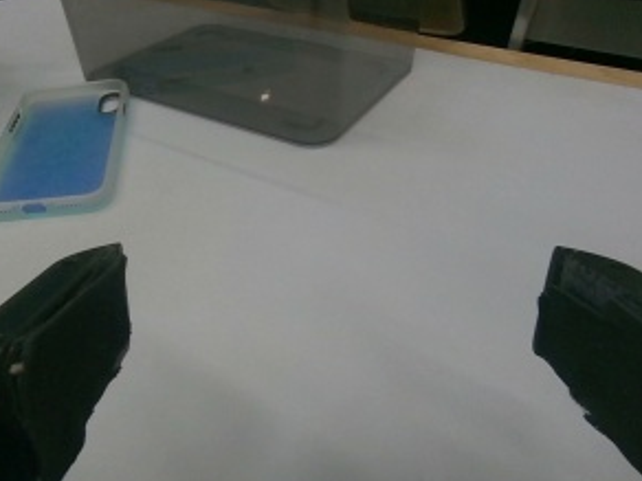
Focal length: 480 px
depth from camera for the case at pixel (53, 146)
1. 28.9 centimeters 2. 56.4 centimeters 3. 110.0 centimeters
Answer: 1.
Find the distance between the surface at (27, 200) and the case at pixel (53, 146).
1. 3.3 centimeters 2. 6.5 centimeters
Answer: 2.
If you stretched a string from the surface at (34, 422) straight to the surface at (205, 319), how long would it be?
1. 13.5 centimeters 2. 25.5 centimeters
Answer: 1.
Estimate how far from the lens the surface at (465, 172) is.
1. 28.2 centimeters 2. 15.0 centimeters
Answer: 1.
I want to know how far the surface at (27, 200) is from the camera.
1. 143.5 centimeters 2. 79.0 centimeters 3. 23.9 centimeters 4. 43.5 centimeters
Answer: 3.
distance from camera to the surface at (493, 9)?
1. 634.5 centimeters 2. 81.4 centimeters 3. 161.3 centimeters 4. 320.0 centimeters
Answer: 3.
